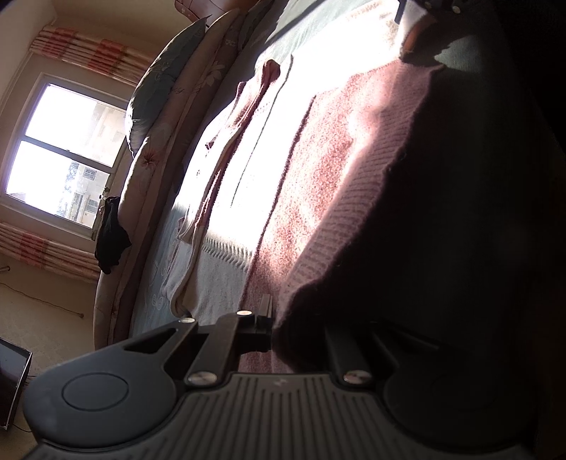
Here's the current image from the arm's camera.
Q1. From where this photo was taken, how far away is the surface at (x=257, y=13)? Use centimeters. Roughly is fine.
A1. 94 centimetres

Q2. Distance from the surface at (x=480, y=288) to the surface at (x=257, y=13)? Use centimeters. Roughly is fine.
A2. 143 centimetres

Q3. Which one is closer to the lens, the surface at (x=480, y=288) or the surface at (x=352, y=108), in this image?
A3. the surface at (x=480, y=288)

Q4. How far does the surface at (x=227, y=232) lie from the point of view of this shot? Use centimeters. Roughly is fine.
A4. 33 centimetres

Q5. Now determine: the surface at (x=461, y=322) or the surface at (x=239, y=53), which is farther from the camera?
A5. the surface at (x=239, y=53)

